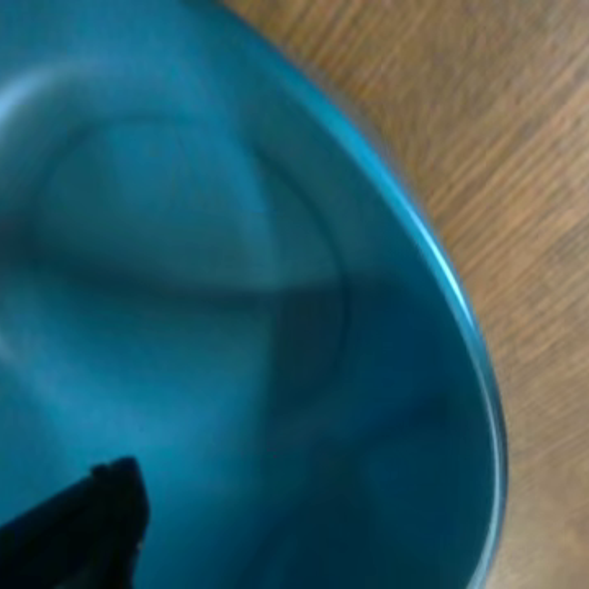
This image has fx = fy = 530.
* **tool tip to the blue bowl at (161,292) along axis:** 6.3 centimeters
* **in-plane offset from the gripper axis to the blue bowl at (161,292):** Left by 6.1 centimeters, up by 0.9 centimeters
